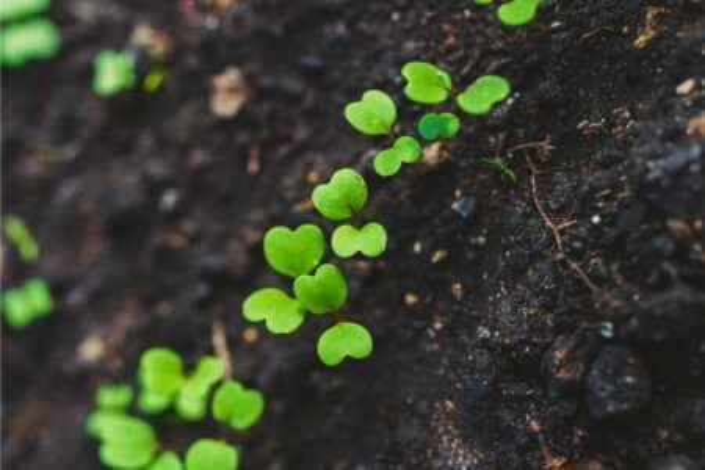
| distance from camera to the rock seen at (616, 383) | 18.4 cm |
| gripper opening for the sprout seen at (293, 249) | 1.2 cm |
| object width the rock seen at (616, 383) | 1.3 cm |
| 3D distance between the tiny sprout seen at (274, 310) and the rock seen at (616, 383) | 7.1 cm |
